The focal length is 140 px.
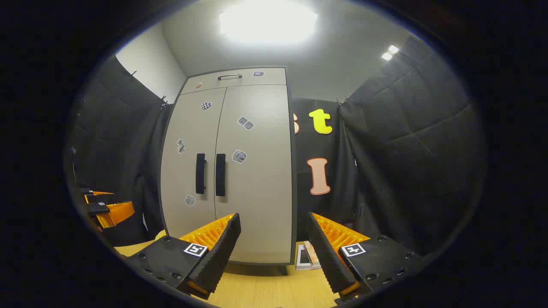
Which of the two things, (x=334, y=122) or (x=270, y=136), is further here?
(x=334, y=122)

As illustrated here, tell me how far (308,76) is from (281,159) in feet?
5.23

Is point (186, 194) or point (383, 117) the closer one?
point (186, 194)

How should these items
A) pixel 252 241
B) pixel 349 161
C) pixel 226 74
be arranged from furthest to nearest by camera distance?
pixel 349 161, pixel 226 74, pixel 252 241

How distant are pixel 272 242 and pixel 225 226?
13.90 inches

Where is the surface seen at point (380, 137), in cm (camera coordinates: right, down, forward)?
(66.1, -14.3, 67.4)

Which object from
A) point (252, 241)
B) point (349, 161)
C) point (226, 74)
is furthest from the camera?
point (349, 161)

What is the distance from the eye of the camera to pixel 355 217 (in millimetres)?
847

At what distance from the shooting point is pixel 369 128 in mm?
765

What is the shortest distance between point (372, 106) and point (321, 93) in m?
0.74

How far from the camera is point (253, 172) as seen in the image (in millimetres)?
420

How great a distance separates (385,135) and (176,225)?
1.18 meters

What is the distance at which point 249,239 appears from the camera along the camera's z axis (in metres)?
0.37

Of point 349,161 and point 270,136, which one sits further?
point 349,161

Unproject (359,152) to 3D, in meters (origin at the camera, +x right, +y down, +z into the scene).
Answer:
(0.635, -0.043, 0.898)

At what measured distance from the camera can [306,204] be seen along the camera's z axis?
0.94 meters

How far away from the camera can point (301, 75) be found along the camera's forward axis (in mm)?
1453

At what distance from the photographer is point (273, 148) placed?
44.0 cm

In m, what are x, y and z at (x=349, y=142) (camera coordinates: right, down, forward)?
(0.617, -0.137, 1.031)

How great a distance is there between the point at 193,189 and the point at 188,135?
22.7 cm

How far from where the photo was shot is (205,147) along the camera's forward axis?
1.425ft

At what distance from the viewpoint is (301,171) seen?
39.59 inches

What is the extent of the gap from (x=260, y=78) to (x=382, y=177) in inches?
37.39
